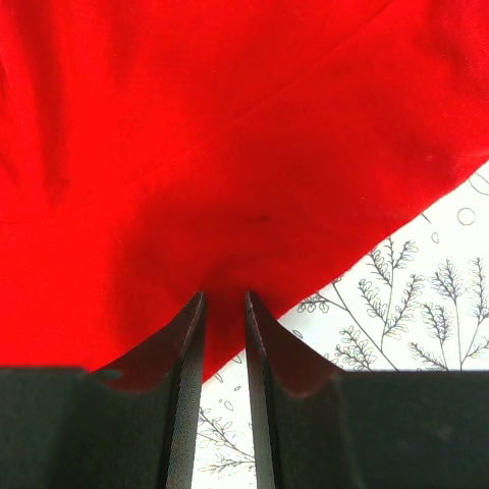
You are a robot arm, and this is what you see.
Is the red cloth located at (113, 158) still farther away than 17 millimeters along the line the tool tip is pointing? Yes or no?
Yes.
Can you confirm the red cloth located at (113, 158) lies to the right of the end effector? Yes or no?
No.
